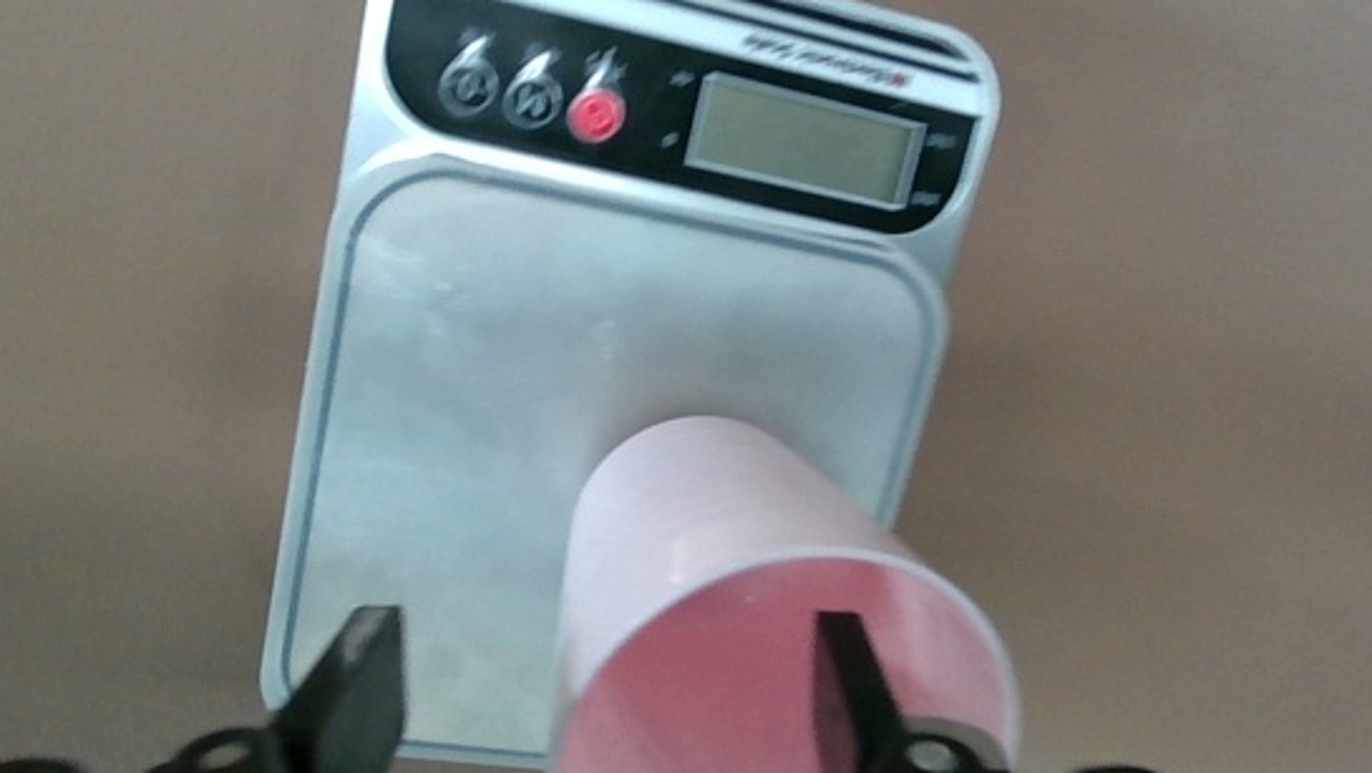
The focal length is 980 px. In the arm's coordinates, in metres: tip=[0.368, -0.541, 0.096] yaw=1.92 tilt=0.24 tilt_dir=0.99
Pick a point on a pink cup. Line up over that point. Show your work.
Pink cup: pixel (708, 550)
Spot straight below the gripper: (590, 530)
Gap right in the image ≈ 0.016 m
Gap up in the image ≈ 0.024 m (as if seen from straight overhead; perspective puts the point's pixel below the landing spot)
Image right, in the arm's axes = (cos(yaw), sin(yaw)) = (cos(1.92), sin(1.92)) = (-0.342, 0.940)
Image up, in the arm's axes = (-sin(yaw), cos(yaw)) = (-0.940, -0.342)
Move = gap right · image right + gap up · image up = 0.016 · (-0.342, 0.940) + 0.024 · (-0.940, -0.342) = (-0.028, 0.007) m
Goal = tip + move = (0.368, -0.541) + (-0.028, 0.007) = (0.340, -0.534) m
Distance to move = √((-0.028)² + 0.007²) = 0.029 m
Lined up to begin with (within 0.02 m)? 0.029 ≥ 0.02, so no
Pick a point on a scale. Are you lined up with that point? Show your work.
Scale: pixel (653, 185)
Spot straight below the gripper: (590, 530)
Gap right in the image ≈ 0.020 m
Gap up in the image ≈ 0.065 m
Image right, in the arm's axes = (cos(yaw), sin(yaw)) = (cos(1.92), sin(1.92)) = (-0.342, 0.940)
Image up, in the arm's axes = (-sin(yaw), cos(yaw)) = (-0.940, -0.342)
Move = gap right · image right + gap up · image up = 0.020 · (-0.342, 0.940) + 0.065 · (-0.940, -0.342) = (-0.068, -0.003) m
Goal = tip + move = (0.368, -0.541) + (-0.068, -0.003) = (0.300, -0.544) m
Distance to move = √((-0.068)² + (-0.003)²) = 0.068 m
Lined up (within 0.02 m)? 0.068 ≥ 0.02, so no
